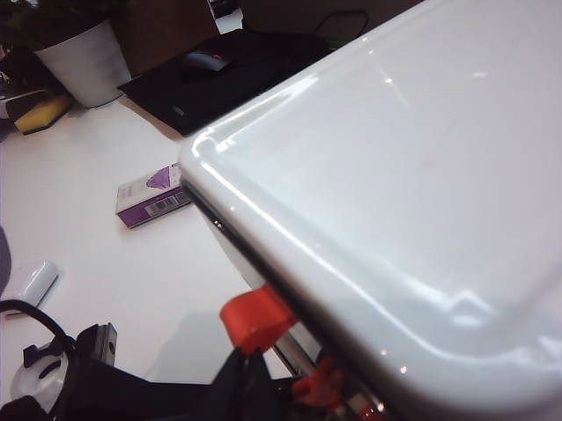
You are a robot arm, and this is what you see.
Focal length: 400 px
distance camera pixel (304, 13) 62.4 cm.
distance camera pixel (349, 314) 7.7 cm.
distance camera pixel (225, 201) 11.1 cm.
